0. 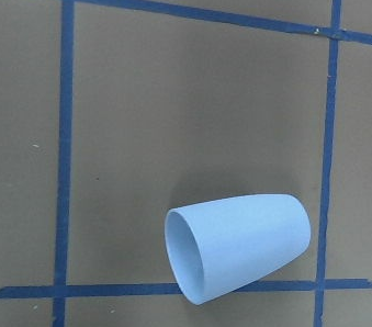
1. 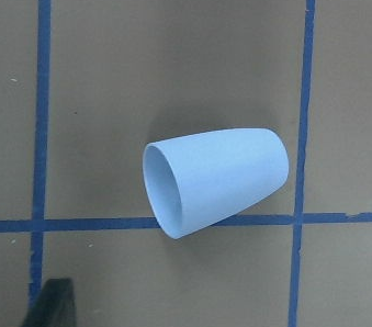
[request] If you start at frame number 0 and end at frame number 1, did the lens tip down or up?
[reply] down
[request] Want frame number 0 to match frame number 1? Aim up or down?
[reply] down
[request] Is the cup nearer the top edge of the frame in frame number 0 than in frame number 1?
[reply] no
